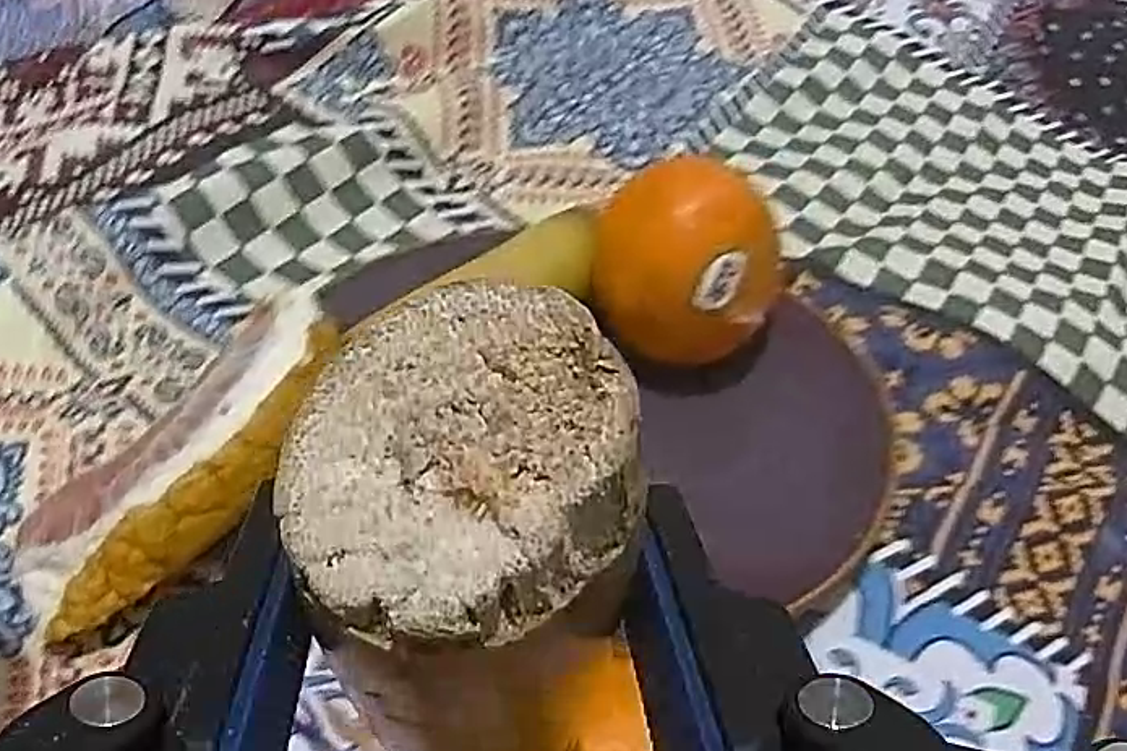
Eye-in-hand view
Q: Is the breadth of the larger orange seen at (x=691, y=268) smaller than 0.1 m?
A: yes
Q: Estimate the true distance between the dark purple round plate seen at (x=772, y=443) and the larger orange seen at (x=691, y=268). [m] Digits only.
A: 0.059
Q: i need the depth for the larger orange seen at (x=691, y=268)
[m] Digits only.
A: 0.300
